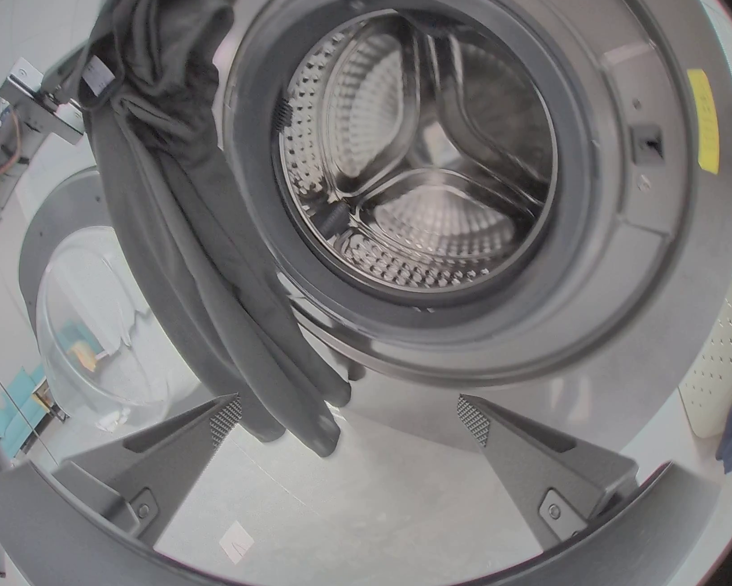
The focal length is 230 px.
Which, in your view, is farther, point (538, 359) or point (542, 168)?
point (542, 168)

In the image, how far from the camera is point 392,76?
310 millimetres

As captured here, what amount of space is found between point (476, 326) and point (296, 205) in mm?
270

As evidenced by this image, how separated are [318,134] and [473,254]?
1.363ft

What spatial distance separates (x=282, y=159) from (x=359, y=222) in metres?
0.304

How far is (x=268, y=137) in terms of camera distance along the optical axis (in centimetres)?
21.9

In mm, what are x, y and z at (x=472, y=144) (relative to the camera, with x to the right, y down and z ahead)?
(183, -243, 328)

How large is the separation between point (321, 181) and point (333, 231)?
5.28 inches

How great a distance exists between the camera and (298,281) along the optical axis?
292 millimetres

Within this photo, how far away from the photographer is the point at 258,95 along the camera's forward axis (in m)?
0.159

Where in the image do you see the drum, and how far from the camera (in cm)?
(414, 169), 40.2 cm

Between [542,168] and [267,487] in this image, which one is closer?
[542,168]

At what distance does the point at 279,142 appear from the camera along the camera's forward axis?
240 millimetres

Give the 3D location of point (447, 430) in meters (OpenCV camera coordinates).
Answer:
(0.141, 0.233, 0.357)

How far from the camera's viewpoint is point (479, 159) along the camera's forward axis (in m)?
0.340

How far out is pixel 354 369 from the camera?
36.1 centimetres

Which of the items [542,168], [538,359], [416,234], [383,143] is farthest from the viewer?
[416,234]

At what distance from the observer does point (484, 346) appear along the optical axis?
0.207 m

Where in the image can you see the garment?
[172, 161]
